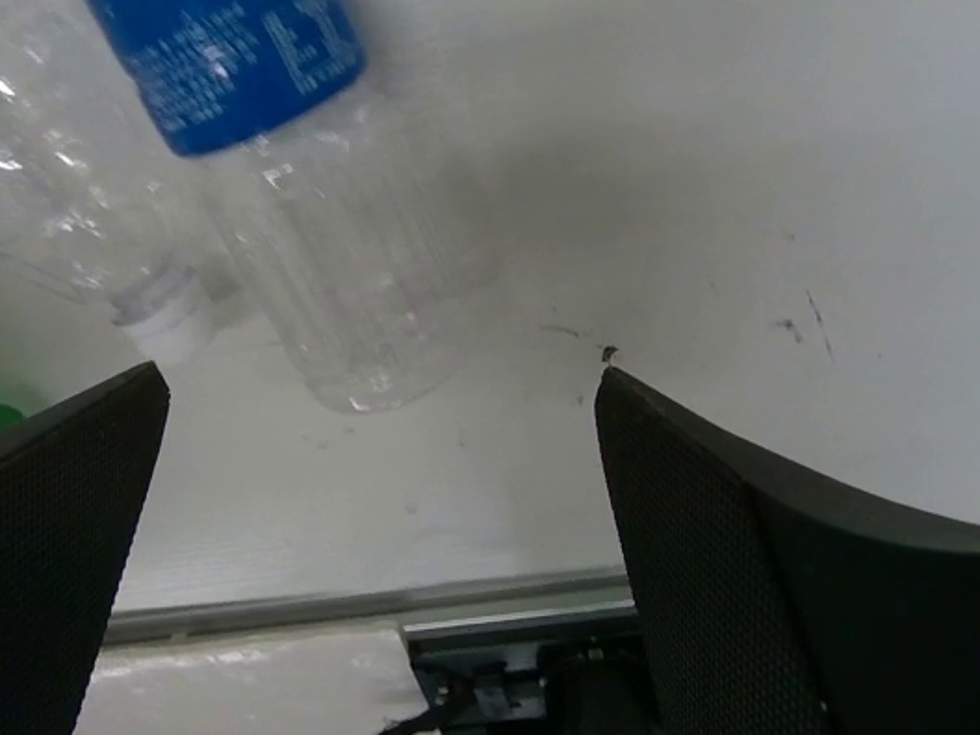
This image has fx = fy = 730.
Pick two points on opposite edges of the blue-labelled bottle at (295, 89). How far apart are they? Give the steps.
True span ≈ 5.8 cm
Opposite edges: (178, 153), (364, 52)
Apparent span = √((364 − 178)² + (153 − 52)²) = 212 px
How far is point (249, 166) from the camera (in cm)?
25.8
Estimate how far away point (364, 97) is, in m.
0.243
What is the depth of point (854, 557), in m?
0.063
